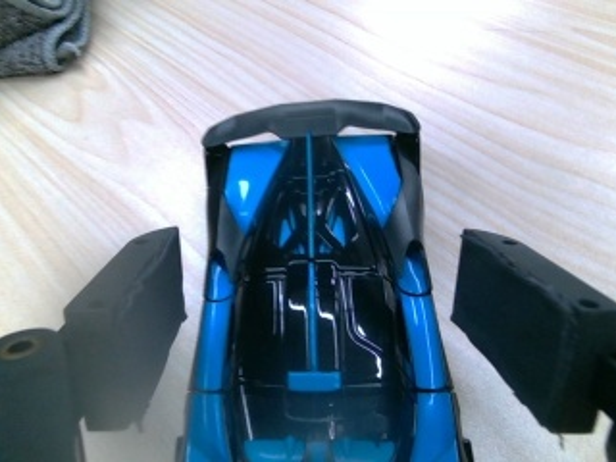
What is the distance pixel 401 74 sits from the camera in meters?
0.190

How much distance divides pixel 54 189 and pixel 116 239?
0.140ft

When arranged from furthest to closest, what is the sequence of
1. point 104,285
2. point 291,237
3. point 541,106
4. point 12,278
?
point 541,106, point 12,278, point 291,237, point 104,285

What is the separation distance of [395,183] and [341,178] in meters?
0.013

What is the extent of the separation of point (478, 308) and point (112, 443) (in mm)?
102

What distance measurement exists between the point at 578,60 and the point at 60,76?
0.246 metres

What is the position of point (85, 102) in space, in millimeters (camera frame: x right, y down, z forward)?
(-108, -62, 196)

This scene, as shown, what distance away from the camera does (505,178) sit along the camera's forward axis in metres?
0.157

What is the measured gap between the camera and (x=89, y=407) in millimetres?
62

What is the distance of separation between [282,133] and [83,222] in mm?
97

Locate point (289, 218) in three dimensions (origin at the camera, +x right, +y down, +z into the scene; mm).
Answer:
(-4, -3, 97)

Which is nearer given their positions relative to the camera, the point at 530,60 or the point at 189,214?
the point at 189,214

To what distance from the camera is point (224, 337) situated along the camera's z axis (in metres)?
0.087

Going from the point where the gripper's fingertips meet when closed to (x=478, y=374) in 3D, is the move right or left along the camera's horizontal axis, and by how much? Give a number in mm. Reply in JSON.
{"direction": "right", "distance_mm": 47}

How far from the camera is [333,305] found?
8.7cm

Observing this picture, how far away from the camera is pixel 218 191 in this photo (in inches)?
4.12

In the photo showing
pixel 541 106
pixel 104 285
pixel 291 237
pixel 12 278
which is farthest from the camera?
pixel 541 106

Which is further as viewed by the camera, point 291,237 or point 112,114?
point 112,114

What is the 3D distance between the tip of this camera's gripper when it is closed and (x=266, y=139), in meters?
0.035

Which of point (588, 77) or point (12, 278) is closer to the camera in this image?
point (12, 278)

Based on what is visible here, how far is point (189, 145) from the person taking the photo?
17.7cm

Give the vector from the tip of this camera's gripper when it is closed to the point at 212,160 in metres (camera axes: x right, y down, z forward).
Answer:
(-0.029, -0.026, 0.003)

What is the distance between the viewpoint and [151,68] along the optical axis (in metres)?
0.207

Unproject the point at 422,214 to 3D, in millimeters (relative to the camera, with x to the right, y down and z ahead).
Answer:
(27, -4, 101)

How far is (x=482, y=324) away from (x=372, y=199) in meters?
0.035

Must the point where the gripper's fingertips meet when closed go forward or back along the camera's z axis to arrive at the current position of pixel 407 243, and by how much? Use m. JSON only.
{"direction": "back", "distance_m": 0.018}

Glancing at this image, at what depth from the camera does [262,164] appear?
106 millimetres
